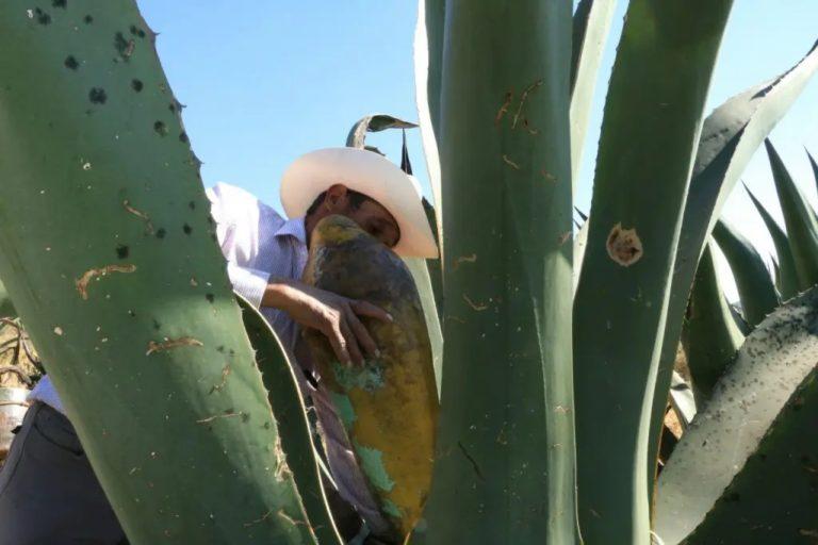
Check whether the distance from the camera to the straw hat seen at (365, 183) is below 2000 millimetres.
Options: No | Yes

No

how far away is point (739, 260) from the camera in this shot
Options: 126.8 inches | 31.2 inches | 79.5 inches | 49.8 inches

126.8 inches

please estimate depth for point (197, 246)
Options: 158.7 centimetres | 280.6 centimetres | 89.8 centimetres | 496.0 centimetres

158.7 centimetres

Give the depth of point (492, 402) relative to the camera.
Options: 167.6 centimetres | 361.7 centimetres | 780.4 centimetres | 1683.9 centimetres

167.6 centimetres

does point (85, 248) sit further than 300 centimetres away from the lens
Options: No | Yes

No

